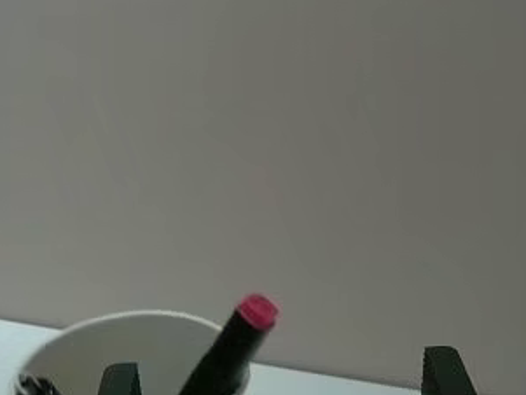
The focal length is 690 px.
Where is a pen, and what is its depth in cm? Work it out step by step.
Pixel: (217, 378)
Edge pixels: (201, 360), (239, 386)
Size in the image = √((239 - 201)² + (386 - 360)²) = 46 px
Actual size ≈ 1.6 cm
Depth = focal length · actual size / size in the image = 690 · 1.6 / 46 = 24.0 cm
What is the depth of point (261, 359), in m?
0.46
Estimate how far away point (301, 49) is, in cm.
38.3
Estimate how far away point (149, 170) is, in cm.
43.7
